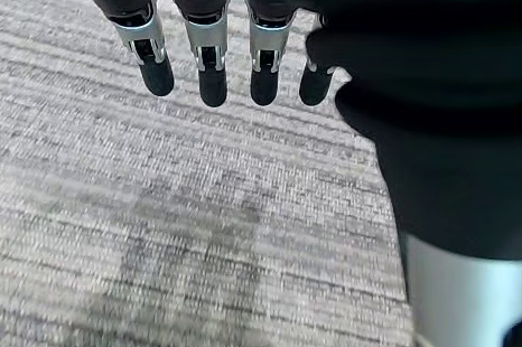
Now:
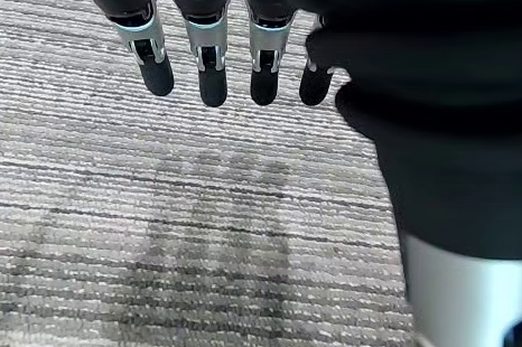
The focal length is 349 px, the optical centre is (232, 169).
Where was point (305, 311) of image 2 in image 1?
out of view
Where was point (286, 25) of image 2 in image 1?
on the gripper
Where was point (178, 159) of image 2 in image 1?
[231, 234]
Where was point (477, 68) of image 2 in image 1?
on the gripper
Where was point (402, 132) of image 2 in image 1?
on the gripper
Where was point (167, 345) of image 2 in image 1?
out of view
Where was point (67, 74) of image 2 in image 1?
[127, 132]
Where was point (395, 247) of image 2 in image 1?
out of view
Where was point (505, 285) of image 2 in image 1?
on the gripper
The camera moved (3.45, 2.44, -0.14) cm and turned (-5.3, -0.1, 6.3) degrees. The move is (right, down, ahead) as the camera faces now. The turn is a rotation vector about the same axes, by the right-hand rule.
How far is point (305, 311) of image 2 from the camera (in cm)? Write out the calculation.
Same point in image 1: out of view, so can't triangulate
Depth by eye ≈ 17.0 cm
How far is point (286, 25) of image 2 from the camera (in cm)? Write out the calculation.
Same point in image 1: it moves with the camera, so can't triangulate
Depth by eye ≈ 13.2 cm
